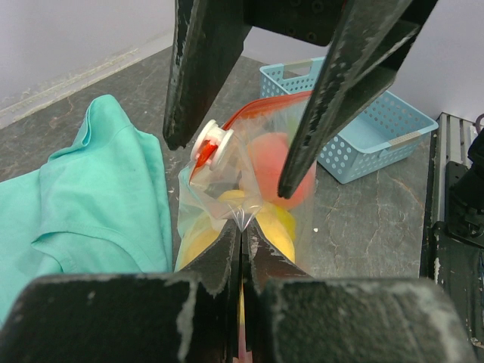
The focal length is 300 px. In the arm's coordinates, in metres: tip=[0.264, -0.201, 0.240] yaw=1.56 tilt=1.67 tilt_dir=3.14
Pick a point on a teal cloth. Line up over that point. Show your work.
Teal cloth: at (89, 213)
Spot straight below the gripper: (230, 352)
Error right in the image ≈ -0.188 m
Error up in the image ≈ 0.149 m
Image right, in the arm's axes = (cos(yaw), sin(yaw)) = (cos(1.56), sin(1.56)) = (0.011, 1.000)
Image up, in the arm's axes = (-sin(yaw), cos(yaw)) = (-1.000, 0.011)
Move = error right × image right + error up × image up = -0.188 × (0.011, 1.000) + 0.149 × (-1.000, 0.011) = (-0.151, -0.186) m
Target = tip + move = (0.264, -0.201) + (-0.151, -0.186) = (0.113, -0.387) m
Length of the move = √((-0.151)² + (-0.186)²) = 0.240 m
Lined up already (within 0.02 m)? 0.240 ≥ 0.02, so no
